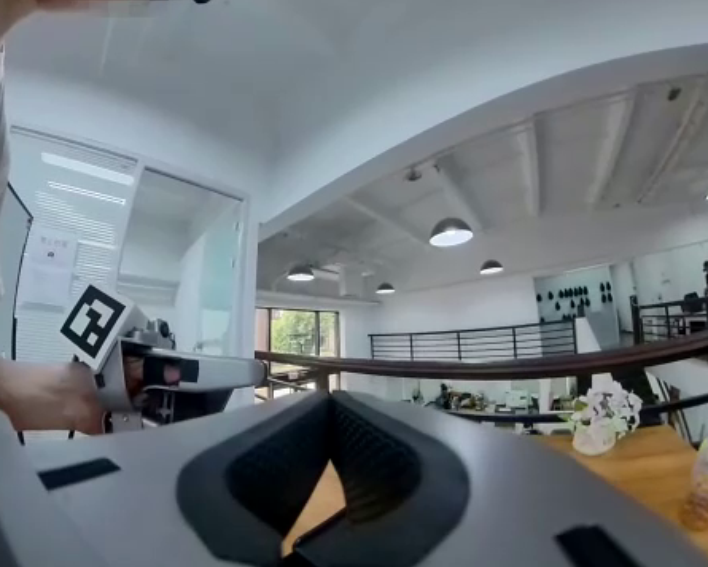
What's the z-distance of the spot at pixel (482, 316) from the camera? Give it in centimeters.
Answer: Roughly 647.9 cm
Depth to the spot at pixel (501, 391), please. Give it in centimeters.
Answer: Roughly 745.6 cm
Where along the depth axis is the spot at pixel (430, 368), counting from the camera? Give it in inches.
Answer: Roughly 42.1 in
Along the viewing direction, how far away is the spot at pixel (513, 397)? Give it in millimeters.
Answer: Roughly 7295 mm
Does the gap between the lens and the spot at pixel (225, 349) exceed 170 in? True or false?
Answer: False
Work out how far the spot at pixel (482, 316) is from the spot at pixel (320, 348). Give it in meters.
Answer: Roughly 4.951 m
